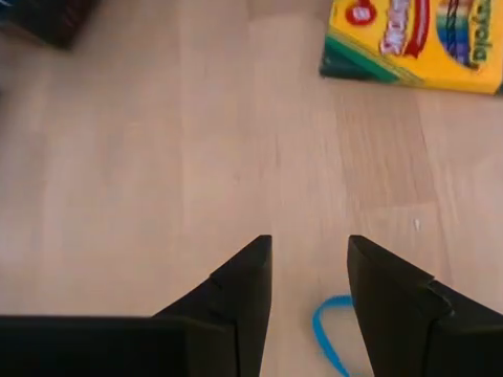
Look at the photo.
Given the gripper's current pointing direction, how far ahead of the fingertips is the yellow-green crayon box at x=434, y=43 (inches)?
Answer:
Roughly 4.2 inches ahead of the tips.
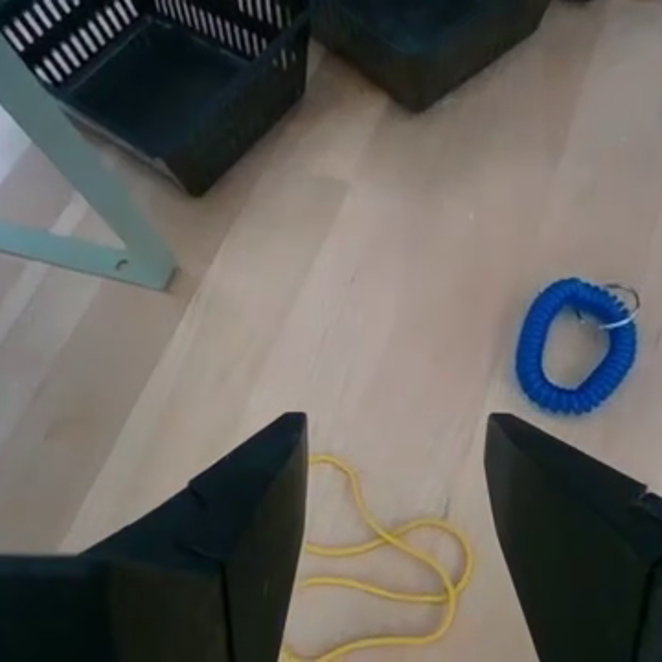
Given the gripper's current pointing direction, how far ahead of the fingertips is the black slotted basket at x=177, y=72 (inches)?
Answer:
Roughly 10.9 inches ahead of the tips.
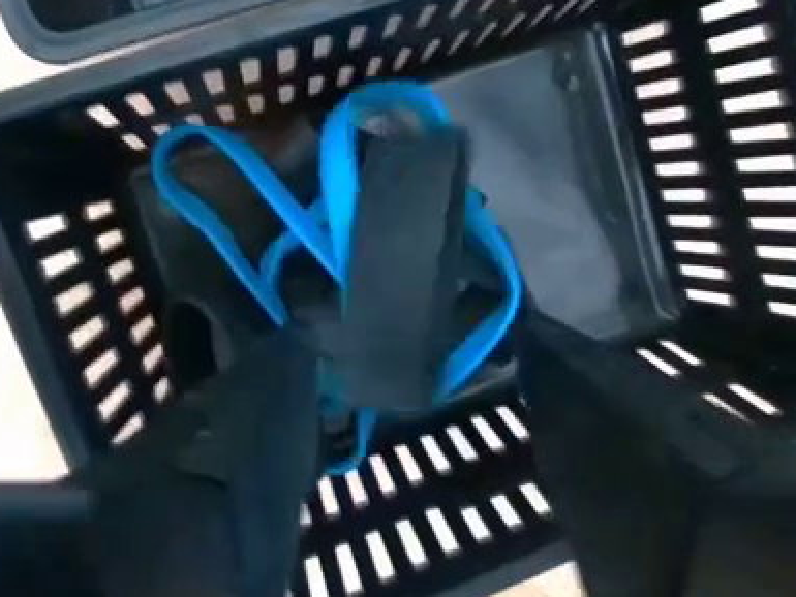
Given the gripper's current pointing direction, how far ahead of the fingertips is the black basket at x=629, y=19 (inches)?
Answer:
Roughly 3.0 inches ahead of the tips.
